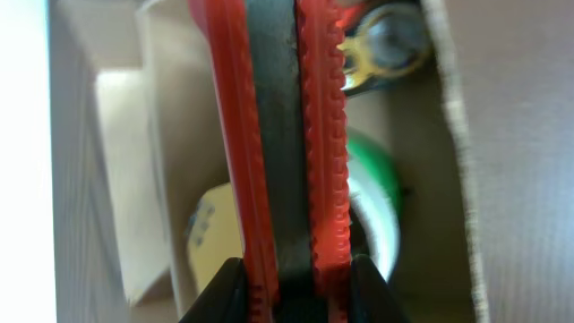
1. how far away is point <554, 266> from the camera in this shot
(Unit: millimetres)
The z-distance from the camera to point <554, 266> is 195 millimetres.
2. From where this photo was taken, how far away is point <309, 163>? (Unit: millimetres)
In camera coordinates, point <309, 163> has a depth of 74 millimetres.
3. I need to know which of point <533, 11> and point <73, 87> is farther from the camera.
Comparing point <533, 11> with point <73, 87>, the object at greater depth is point <73, 87>.
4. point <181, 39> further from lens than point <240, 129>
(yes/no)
yes
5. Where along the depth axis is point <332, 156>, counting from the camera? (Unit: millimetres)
The distance from the camera to point <332, 156> comes out to 73 millimetres.
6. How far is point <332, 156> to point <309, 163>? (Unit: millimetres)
Measured point to point, point <332, 156> and point <309, 163> are 5 millimetres apart.
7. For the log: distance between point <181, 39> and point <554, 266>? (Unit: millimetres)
The Euclidean distance from point <181, 39> to point <554, 266> measures 239 millimetres.
